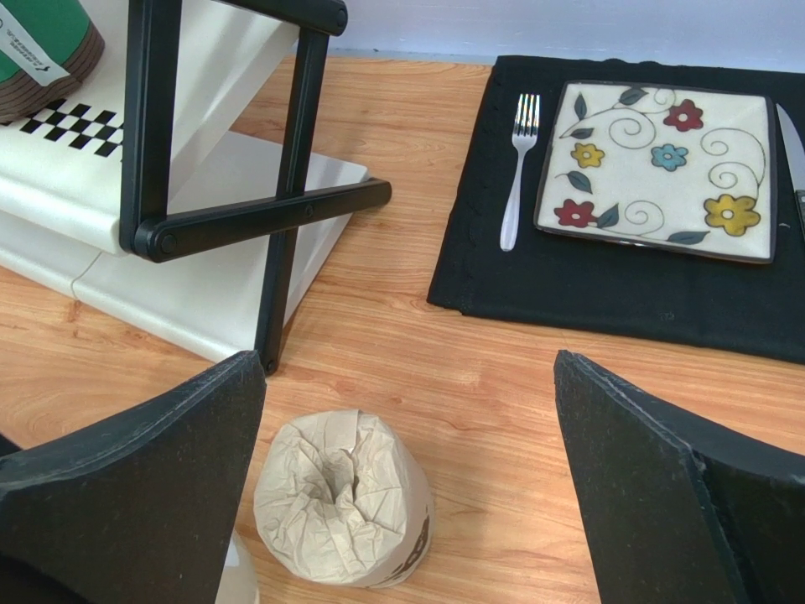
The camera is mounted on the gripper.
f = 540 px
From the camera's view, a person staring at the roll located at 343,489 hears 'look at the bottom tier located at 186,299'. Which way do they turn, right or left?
left
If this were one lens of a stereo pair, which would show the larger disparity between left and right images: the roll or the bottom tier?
the roll
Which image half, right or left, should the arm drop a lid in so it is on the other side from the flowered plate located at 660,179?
left
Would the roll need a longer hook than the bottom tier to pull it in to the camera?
no
